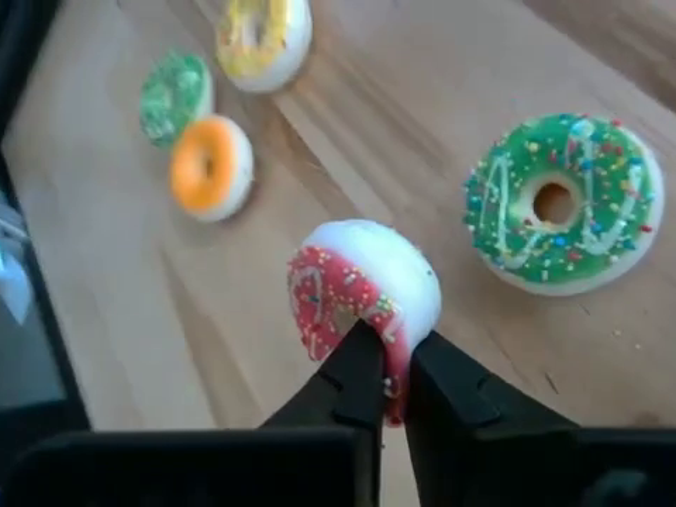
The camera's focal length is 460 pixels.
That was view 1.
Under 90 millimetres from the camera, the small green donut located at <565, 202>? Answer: No
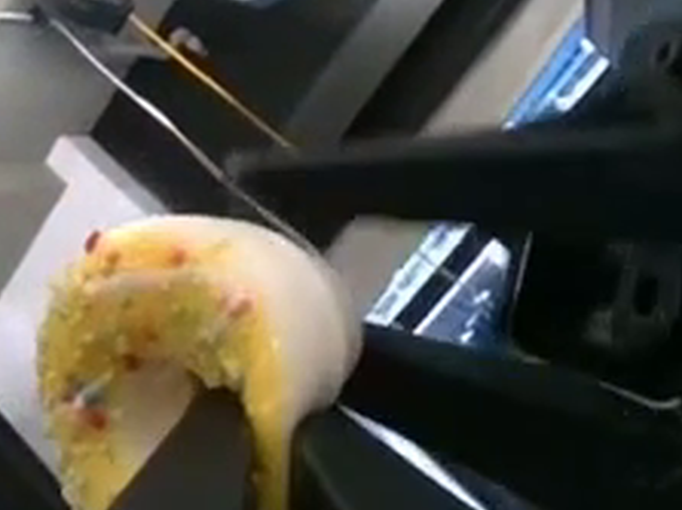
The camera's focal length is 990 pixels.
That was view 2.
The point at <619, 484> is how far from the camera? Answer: Around 133 millimetres
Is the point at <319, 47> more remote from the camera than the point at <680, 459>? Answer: Yes
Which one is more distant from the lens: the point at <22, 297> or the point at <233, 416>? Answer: The point at <22, 297>
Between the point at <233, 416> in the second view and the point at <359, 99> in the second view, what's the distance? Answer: Around 3112 millimetres
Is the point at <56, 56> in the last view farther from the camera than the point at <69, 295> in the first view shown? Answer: Yes
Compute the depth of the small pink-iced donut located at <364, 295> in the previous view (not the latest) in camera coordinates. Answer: Around 95 millimetres
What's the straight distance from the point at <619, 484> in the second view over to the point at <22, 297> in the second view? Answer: Around 3580 millimetres
